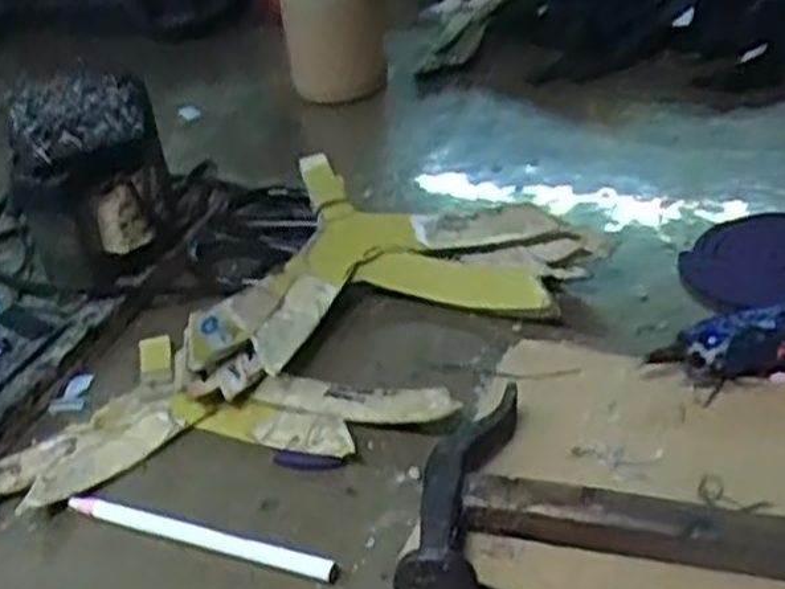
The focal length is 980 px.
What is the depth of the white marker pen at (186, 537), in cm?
44.0
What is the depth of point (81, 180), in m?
0.537
